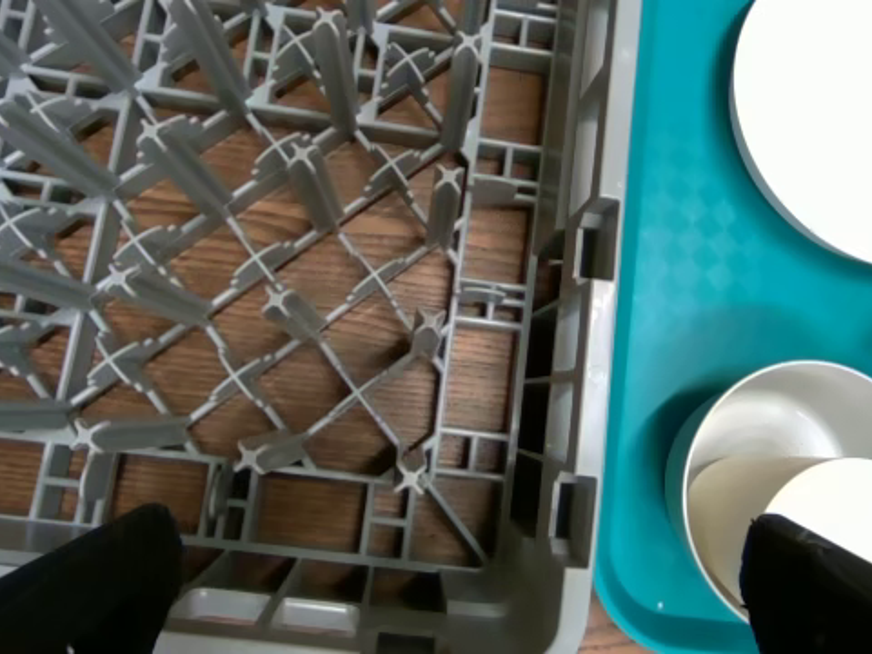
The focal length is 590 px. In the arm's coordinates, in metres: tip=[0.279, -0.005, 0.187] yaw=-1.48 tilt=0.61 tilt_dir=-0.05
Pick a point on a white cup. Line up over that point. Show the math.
White cup: at (854, 500)
Spot straight below the gripper: (422, 458)
Error right in the image ≈ 0.152 m
Error up in the image ≈ -0.009 m
Image right, in the arm's axes = (cos(yaw), sin(yaw)) = (cos(-1.48), sin(-1.48)) = (0.091, -0.996)
Image up, in the arm's axes = (-sin(yaw), cos(yaw)) = (0.996, 0.091)
Move = error right * image right + error up * image up = 0.152 * (0.091, -0.996) + (-0.009) * (0.996, 0.091) = (0.005, -0.152) m
New position = tip + move = (0.279, -0.005) + (0.005, -0.152) = (0.284, -0.157) m
Length of the move = sqrt(0.005^2 + (-0.152)^2) = 0.152 m
Lined up to begin with (within 0.02 m)? 0.152 >= 0.02, so no
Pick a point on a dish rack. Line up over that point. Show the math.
Dish rack: at (39, 278)
Spot straight below the gripper: (422, 458)
Error right in the image ≈ -0.151 m
Error up in the image ≈ 0.070 m
Image right, in the arm's axes = (cos(yaw), sin(yaw)) = (cos(-1.48), sin(-1.48)) = (0.091, -0.996)
Image up, in the arm's axes = (-sin(yaw), cos(yaw)) = (0.996, 0.091)
Move = error right * image right + error up * image up = -0.151 * (0.091, -0.996) + 0.070 * (0.996, 0.091) = (0.056, 0.157) m
New position = tip + move = (0.279, -0.005) + (0.056, 0.157) = (0.335, 0.152) m
Length of the move = sqrt(0.056^2 + 0.157^2) = 0.167 m
Lined up to begin with (within 0.02 m)? 0.167 >= 0.02, so no
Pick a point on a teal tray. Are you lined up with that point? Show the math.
Teal tray: at (742, 300)
Spot straight below the gripper: (422, 458)
Error right in the image ≈ 0.166 m
Error up in the image ≈ 0.081 m
Image right, in the arm's axes = (cos(yaw), sin(yaw)) = (cos(-1.48), sin(-1.48)) = (0.091, -0.996)
Image up, in the arm's axes = (-sin(yaw), cos(yaw)) = (0.996, 0.091)
Move = error right * image right + error up * image up = 0.166 * (0.091, -0.996) + 0.081 * (0.996, 0.091) = (0.096, -0.158) m
New position = tip + move = (0.279, -0.005) + (0.096, -0.158) = (0.375, -0.163) m
Length of the move = sqrt(0.096^2 + (-0.158)^2) = 0.185 m
Lined up (within 0.02 m)? 0.185 >= 0.02, so no
